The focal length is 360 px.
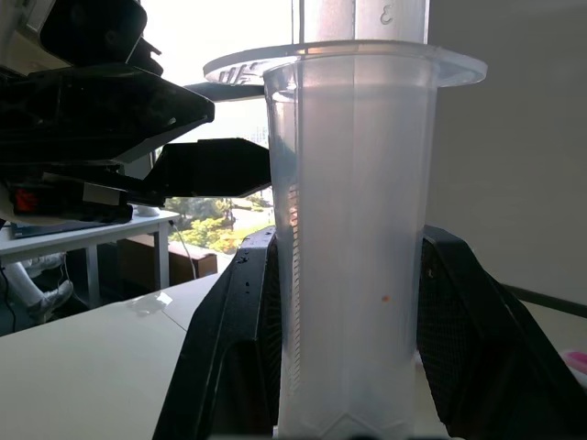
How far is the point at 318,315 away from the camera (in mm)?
81

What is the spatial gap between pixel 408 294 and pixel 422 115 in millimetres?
38

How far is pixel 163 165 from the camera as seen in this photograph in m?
0.16

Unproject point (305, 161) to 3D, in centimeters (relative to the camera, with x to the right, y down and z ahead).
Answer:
(0.4, -1.2, 7.4)

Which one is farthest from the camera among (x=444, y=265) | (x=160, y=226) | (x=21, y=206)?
(x=160, y=226)

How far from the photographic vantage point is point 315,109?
0.07 metres

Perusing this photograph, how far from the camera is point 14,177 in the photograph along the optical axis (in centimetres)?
11.8

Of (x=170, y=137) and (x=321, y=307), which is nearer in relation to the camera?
(x=321, y=307)

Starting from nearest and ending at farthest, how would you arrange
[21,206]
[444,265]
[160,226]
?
[444,265] < [21,206] < [160,226]

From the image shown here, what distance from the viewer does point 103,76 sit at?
0.09 m

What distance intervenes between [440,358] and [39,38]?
15.4cm

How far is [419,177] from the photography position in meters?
0.07

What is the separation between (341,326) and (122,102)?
0.260 feet

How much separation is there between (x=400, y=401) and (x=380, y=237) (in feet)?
0.14

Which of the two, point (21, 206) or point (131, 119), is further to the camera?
point (21, 206)

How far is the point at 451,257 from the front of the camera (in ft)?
0.24

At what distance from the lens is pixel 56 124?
9.6 centimetres

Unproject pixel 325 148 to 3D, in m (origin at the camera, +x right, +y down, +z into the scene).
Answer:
(0.007, -0.014, 0.072)

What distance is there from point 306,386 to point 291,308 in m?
0.02

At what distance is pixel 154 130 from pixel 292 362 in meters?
0.07

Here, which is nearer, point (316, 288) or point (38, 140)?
point (316, 288)

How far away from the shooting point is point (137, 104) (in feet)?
0.31

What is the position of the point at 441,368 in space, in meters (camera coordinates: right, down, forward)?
(0.030, 0.029, 0.070)
